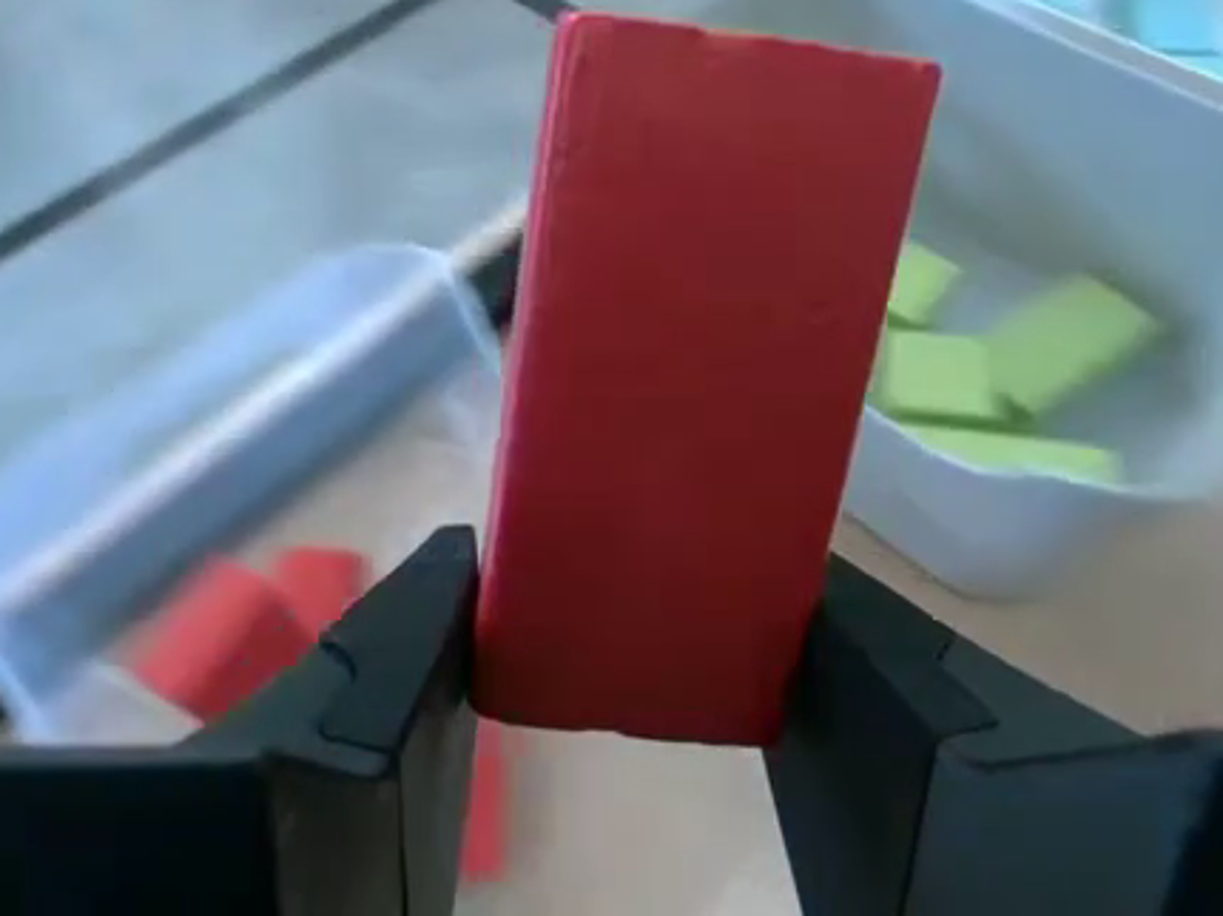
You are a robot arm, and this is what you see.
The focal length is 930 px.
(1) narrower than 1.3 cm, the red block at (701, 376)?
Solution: no
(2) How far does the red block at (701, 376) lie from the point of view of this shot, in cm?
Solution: 7.5 cm
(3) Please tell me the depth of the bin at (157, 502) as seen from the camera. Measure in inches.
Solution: 10.4 in
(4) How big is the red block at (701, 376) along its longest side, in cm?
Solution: 6.0 cm
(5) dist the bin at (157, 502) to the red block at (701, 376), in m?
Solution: 0.226 m
